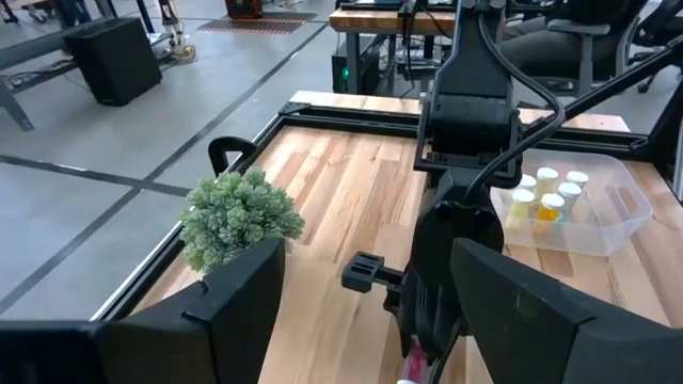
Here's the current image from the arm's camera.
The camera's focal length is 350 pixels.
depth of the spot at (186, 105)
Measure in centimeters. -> 287 centimeters
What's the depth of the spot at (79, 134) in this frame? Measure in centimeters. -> 257 centimeters
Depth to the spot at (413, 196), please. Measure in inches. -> 23 inches
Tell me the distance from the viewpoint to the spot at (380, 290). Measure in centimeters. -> 45 centimeters
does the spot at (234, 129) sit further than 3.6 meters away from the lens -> No
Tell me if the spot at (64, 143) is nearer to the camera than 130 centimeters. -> No
